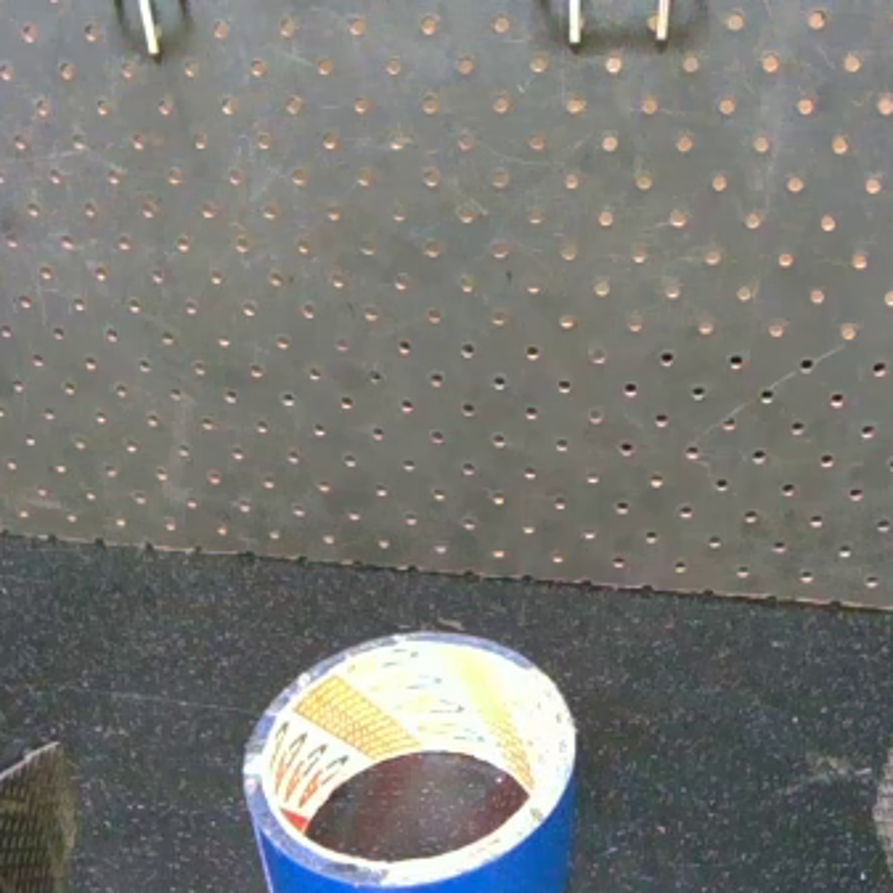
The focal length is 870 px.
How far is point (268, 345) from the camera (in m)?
0.360
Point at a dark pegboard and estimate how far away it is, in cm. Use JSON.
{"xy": [790, 306], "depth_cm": 31.3}
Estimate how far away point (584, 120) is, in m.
0.300
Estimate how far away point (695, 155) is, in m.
0.298
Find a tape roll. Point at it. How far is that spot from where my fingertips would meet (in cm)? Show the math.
Where the fingertips would meet: pixel (480, 752), depth ≈ 9.9 cm
Tape roll: pixel (425, 698), depth ≈ 27.4 cm
Ahead = object depth - fingertip depth = 27.4 - 9.9 = 17.5 cm
Right of the fingertips ≈ -1.7 cm
Down from the fingertips ≈ 3.7 cm
Straight-line distance = √(ahead² + right² + down²) = √(17.5² + (-1.7)² + 3.7²) = 18.0 cm
